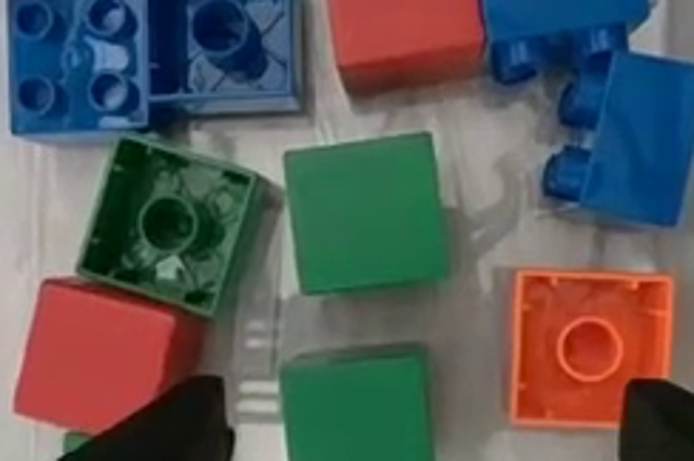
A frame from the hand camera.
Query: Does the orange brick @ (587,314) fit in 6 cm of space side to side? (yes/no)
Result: Yes
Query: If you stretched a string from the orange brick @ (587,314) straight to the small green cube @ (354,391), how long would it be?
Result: 5 cm
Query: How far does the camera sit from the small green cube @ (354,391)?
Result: 19 cm
